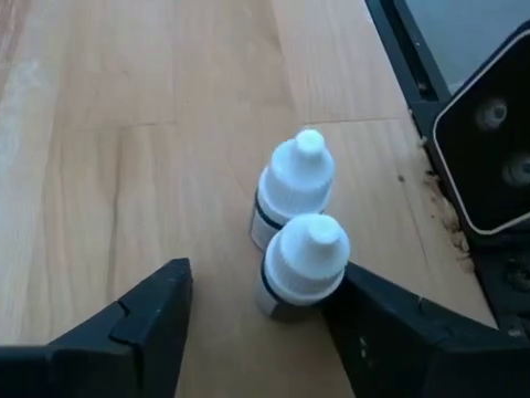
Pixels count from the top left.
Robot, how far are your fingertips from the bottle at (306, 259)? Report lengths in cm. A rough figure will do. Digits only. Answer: 4
